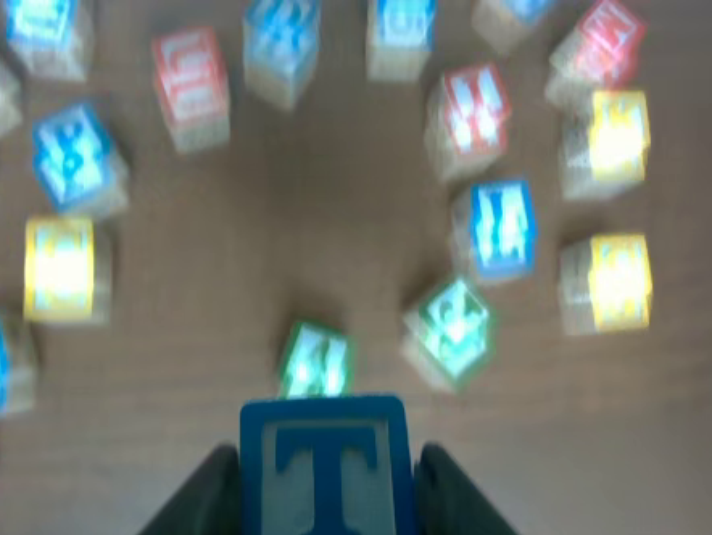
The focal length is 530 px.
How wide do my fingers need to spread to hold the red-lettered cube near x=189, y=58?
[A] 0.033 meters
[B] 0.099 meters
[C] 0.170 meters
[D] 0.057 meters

A

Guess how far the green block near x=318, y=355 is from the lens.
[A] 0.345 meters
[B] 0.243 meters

B

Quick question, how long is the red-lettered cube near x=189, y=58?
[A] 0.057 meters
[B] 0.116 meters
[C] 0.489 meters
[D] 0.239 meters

A

